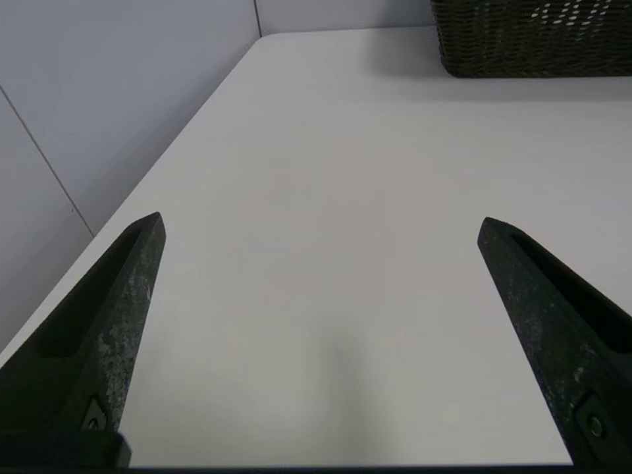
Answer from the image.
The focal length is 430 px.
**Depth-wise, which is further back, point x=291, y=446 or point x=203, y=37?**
Point x=203, y=37, it's more distant.

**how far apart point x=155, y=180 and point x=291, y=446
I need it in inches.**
Straight line: 10.1 in.

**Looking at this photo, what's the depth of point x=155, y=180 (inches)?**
It's about 14.2 in away.

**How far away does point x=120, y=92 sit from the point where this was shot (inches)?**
It's about 14.7 in away.

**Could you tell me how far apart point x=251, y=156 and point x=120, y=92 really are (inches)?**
Just about 5.2 in.

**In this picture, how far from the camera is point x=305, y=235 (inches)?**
Looks like 11.5 in.

